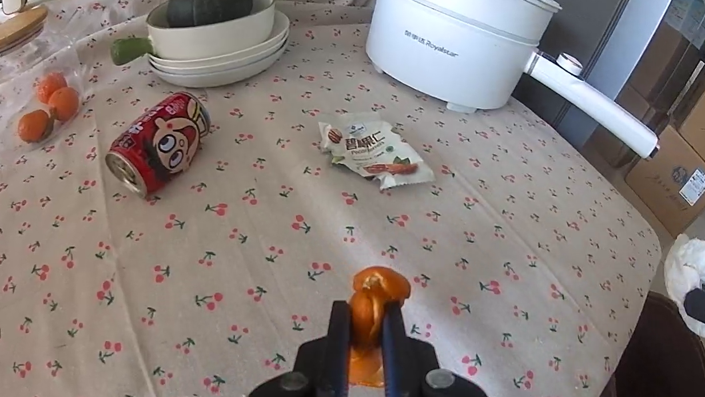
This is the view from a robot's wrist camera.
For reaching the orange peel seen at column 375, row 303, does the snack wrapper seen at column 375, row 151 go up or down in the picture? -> Down
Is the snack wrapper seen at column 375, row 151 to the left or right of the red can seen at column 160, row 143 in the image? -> Right
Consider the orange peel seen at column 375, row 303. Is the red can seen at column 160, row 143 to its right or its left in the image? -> Left
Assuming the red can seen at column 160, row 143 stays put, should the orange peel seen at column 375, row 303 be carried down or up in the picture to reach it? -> Up
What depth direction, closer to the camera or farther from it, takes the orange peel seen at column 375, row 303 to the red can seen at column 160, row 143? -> Farther
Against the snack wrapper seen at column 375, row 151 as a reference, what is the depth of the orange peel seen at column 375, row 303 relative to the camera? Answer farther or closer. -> Closer
